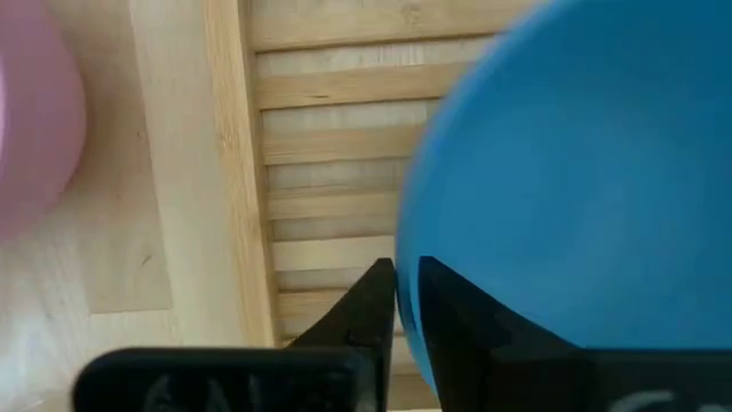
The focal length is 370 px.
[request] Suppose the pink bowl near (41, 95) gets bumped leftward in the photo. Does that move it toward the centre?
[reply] No.
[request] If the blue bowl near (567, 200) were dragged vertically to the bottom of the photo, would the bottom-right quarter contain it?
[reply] Yes.
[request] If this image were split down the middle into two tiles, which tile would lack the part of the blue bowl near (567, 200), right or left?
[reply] Left.
